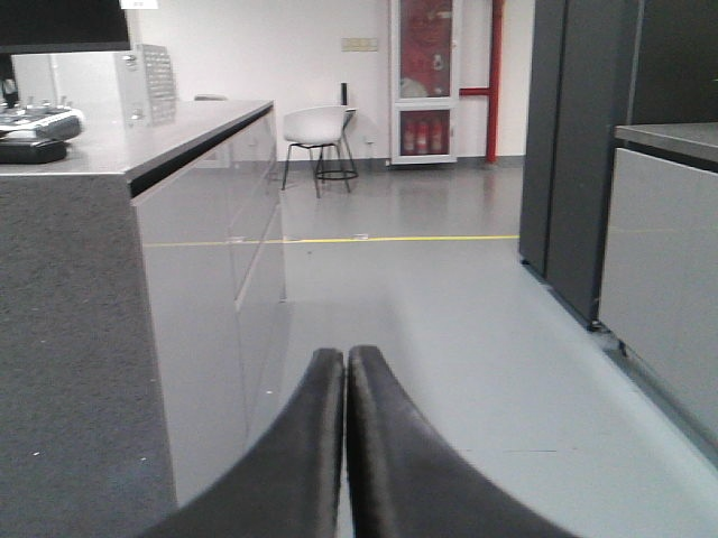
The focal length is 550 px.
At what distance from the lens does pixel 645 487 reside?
4.676 feet

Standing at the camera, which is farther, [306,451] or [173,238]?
[173,238]

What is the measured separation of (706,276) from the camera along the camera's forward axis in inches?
59.62

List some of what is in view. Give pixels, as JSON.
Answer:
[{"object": "white chair", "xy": [316, 129]}]

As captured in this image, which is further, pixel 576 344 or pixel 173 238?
pixel 576 344

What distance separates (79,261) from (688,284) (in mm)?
1591

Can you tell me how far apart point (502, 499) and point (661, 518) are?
5.227ft

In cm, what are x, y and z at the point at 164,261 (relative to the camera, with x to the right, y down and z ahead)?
(-26.1, 2.7, 81.6)

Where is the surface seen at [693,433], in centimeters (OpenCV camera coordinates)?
(102.2, 55.2, 161.0)

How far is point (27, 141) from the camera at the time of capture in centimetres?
76.6

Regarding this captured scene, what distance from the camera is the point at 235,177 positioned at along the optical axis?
4.567 ft

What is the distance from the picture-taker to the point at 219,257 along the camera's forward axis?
1.175 meters

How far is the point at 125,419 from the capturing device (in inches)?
30.94

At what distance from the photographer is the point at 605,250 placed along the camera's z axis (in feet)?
6.999

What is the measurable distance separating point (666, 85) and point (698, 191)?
0.633 meters

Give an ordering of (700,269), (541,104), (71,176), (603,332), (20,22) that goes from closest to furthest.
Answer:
(71,176)
(20,22)
(700,269)
(603,332)
(541,104)

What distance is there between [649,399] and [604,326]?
491 millimetres

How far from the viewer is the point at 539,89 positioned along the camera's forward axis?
8.779 feet
